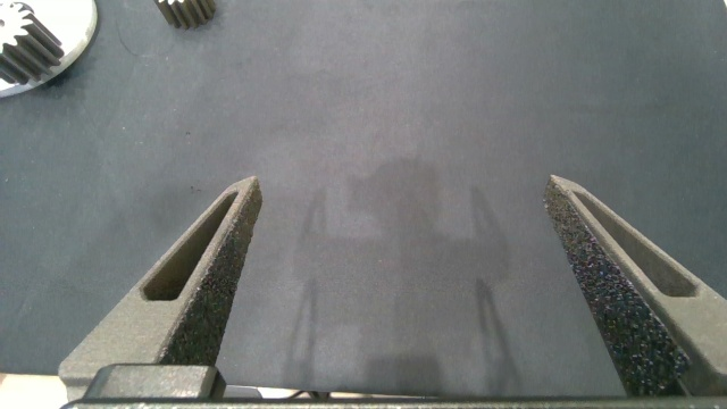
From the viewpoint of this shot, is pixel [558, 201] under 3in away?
no

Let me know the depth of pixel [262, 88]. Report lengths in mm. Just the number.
278

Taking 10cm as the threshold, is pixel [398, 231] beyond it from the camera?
yes

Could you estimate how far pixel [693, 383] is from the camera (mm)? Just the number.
66

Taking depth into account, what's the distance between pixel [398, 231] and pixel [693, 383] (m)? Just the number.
0.176

